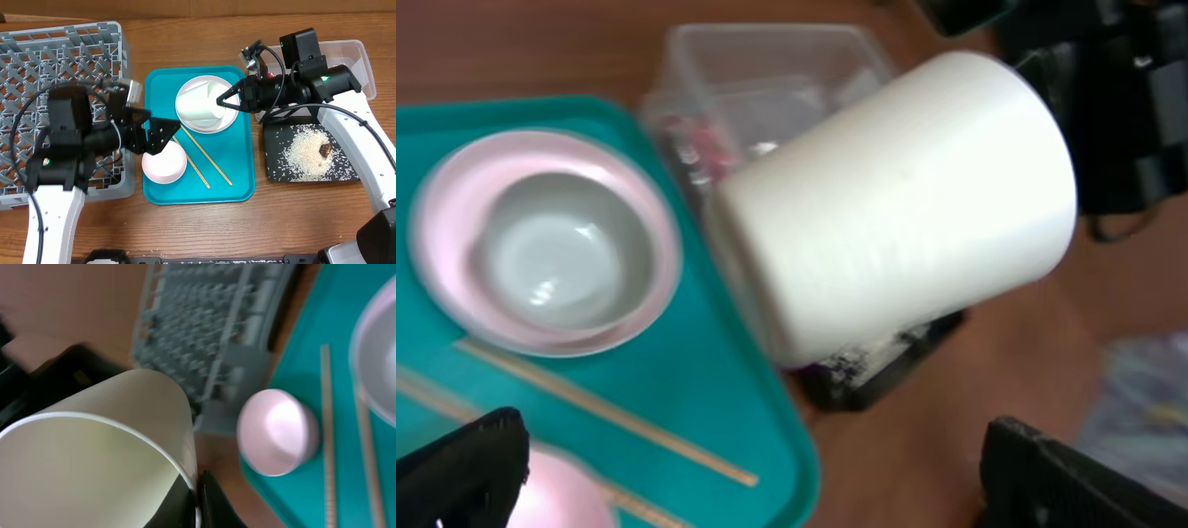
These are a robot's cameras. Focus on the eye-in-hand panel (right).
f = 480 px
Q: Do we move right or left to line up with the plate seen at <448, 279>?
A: Left
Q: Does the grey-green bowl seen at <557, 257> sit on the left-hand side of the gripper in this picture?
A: Yes
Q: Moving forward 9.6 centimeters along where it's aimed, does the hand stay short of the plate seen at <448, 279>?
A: Yes
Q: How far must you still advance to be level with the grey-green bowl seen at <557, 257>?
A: ~25.7 centimeters
